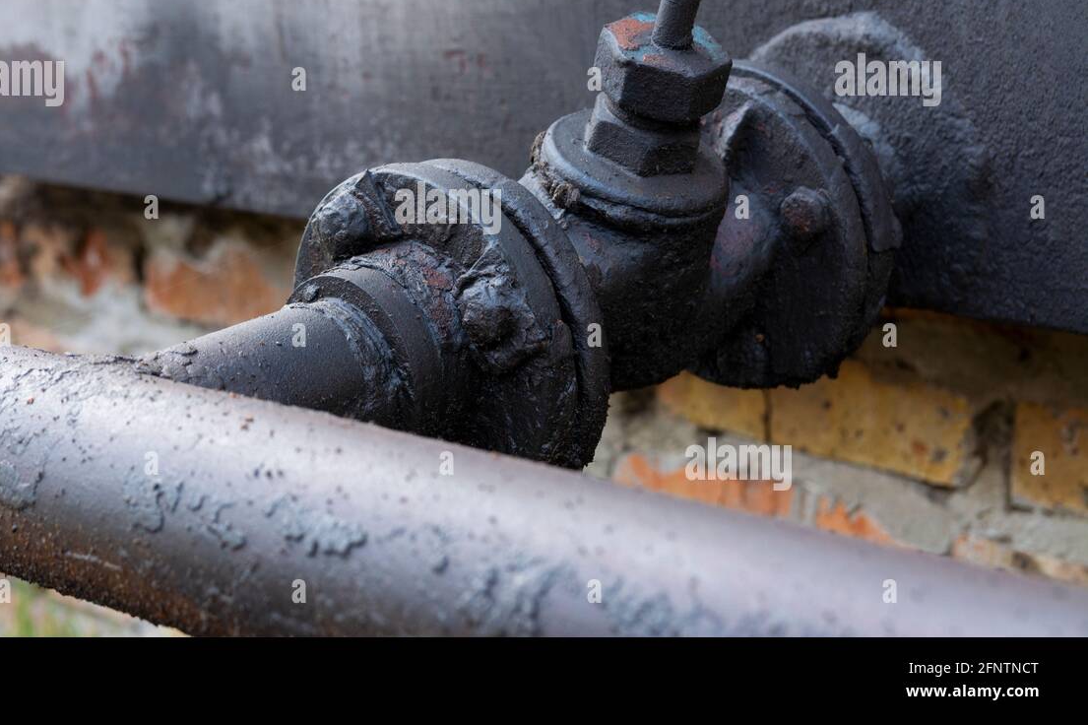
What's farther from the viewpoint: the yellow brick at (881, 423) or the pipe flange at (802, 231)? The yellow brick is further.
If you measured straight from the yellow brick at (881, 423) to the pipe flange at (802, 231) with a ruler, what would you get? Roughly 27.3 cm in a straight line.
